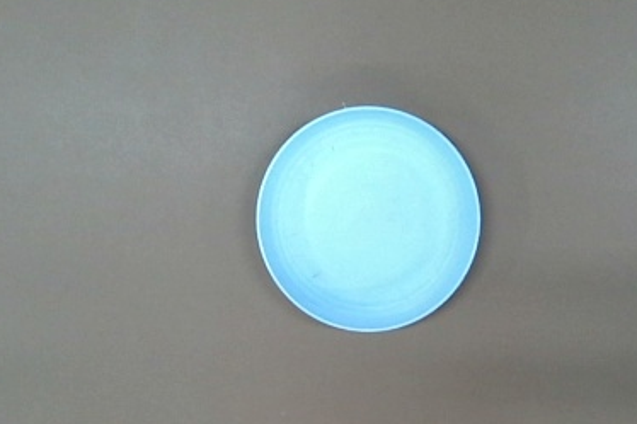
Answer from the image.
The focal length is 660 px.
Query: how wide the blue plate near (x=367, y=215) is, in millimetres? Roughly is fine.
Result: About 199 millimeters
